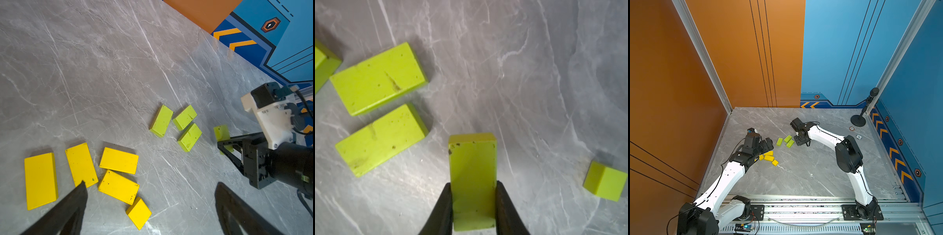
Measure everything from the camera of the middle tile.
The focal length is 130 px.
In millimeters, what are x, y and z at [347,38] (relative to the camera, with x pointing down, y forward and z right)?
(-61, 109, -101)

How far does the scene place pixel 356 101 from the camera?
0.102m

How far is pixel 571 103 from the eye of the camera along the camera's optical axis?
135 millimetres

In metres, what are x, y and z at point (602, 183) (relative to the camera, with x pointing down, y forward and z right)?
(0.063, 0.131, 0.133)

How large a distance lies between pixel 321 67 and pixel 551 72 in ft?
0.635

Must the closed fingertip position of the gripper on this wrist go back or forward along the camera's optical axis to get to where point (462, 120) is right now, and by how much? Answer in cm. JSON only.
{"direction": "forward", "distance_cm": 2.9}

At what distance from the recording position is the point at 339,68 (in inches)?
4.38

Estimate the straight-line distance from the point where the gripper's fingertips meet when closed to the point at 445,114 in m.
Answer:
0.064

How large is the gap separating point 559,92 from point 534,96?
0.029m

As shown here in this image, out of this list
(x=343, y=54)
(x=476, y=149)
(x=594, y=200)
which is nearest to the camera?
(x=476, y=149)

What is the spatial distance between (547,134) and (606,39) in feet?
0.365

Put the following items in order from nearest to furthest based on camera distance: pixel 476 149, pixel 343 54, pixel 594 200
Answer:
pixel 476 149, pixel 343 54, pixel 594 200

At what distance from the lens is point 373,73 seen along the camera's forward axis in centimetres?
10.1

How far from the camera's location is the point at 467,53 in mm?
119

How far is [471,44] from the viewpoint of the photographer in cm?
11.9

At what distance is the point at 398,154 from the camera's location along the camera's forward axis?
12.4cm

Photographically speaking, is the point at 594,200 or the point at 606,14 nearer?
the point at 606,14

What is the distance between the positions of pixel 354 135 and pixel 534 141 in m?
0.160

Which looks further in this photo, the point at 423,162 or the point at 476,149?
the point at 423,162

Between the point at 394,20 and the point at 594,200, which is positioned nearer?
the point at 394,20

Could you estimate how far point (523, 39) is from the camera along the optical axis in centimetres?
12.3

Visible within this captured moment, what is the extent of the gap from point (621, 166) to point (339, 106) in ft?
0.977

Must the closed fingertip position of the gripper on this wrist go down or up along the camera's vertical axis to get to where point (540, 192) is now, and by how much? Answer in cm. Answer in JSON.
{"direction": "down", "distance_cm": 2.7}

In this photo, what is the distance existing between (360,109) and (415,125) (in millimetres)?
41

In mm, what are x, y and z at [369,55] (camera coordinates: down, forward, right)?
(-48, 112, -86)

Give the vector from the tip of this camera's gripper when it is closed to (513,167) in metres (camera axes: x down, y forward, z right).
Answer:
(-0.001, 0.039, 0.040)

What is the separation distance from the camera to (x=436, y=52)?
117 millimetres
